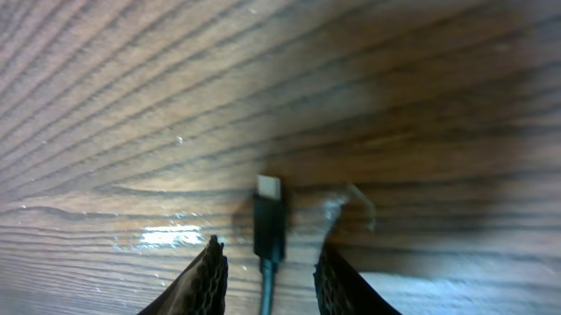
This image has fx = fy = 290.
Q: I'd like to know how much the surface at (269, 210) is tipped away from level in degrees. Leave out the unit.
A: 13
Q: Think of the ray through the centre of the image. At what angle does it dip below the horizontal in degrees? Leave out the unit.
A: 59
